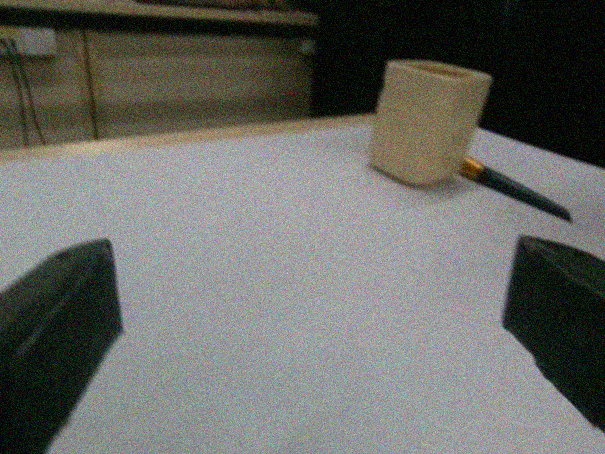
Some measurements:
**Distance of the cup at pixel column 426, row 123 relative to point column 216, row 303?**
approximately 262 millimeters

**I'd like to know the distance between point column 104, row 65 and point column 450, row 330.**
approximately 1445 millimeters

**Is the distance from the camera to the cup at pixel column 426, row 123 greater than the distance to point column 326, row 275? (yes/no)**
yes

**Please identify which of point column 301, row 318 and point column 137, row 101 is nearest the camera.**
point column 301, row 318

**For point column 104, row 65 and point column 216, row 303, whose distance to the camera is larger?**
point column 104, row 65

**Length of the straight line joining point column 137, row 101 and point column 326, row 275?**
approximately 1420 millimeters

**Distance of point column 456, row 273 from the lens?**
approximately 297 millimeters

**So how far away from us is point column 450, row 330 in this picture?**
approximately 244 millimeters

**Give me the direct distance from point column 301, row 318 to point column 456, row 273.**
approximately 127 millimeters

